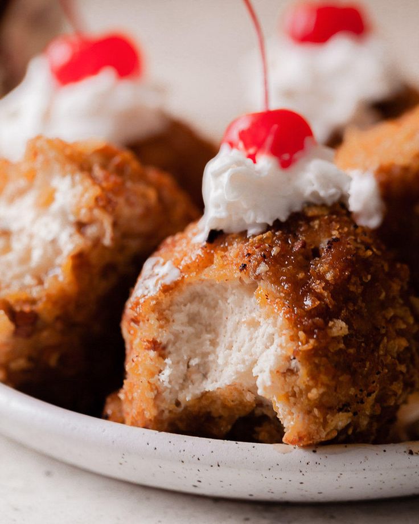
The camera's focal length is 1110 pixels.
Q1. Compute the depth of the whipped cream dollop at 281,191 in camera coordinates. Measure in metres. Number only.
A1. 0.213

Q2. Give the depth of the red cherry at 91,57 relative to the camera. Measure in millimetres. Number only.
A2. 285

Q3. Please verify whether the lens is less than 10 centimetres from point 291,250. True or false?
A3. false

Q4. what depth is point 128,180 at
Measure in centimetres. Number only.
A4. 23.6

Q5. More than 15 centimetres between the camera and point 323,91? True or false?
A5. true

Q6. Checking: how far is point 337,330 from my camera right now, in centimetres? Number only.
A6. 20.0

